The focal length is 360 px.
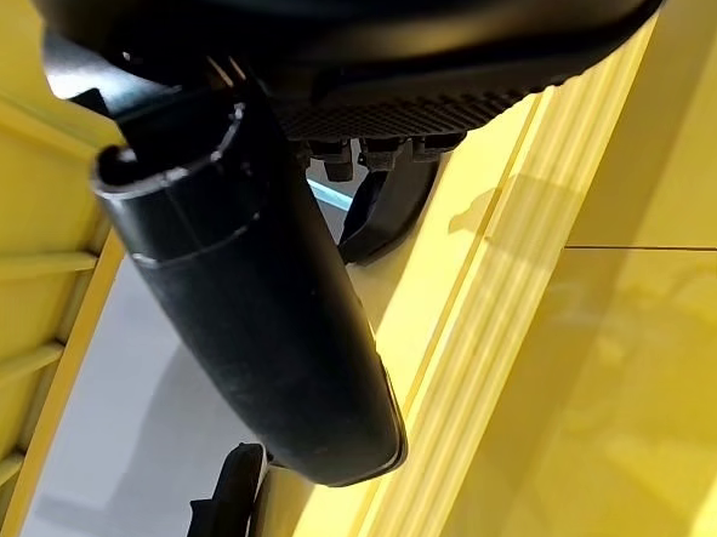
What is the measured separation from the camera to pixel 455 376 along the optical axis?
230 millimetres

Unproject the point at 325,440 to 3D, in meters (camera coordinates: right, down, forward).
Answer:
(-0.008, 0.040, 0.085)

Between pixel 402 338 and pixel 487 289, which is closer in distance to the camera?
pixel 487 289

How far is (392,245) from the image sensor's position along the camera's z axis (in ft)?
1.30

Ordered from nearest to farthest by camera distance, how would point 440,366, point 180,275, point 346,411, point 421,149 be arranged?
point 180,275, point 346,411, point 421,149, point 440,366

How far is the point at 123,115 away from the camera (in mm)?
53

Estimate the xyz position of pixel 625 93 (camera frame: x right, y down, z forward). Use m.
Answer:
(0.172, -0.113, 0.243)

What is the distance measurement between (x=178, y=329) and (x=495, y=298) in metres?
0.20

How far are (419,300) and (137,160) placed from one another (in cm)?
24.4

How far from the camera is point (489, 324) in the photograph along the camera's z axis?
9.15 inches

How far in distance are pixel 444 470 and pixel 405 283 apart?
14.9 centimetres

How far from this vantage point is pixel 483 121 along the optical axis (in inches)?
3.01

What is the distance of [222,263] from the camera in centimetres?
6.1

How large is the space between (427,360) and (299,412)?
0.17m

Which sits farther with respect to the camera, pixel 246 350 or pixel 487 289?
pixel 487 289

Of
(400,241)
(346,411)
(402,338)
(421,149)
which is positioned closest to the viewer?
(346,411)

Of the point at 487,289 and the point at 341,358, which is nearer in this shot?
the point at 341,358

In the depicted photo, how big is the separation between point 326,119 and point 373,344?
0.167 feet

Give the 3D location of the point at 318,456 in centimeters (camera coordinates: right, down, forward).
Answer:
(-1.0, 4.5, 8.7)

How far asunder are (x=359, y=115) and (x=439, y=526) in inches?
9.92

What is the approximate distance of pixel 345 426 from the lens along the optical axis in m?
0.09

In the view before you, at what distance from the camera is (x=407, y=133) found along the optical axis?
8.2cm

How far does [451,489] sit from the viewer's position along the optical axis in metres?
0.23
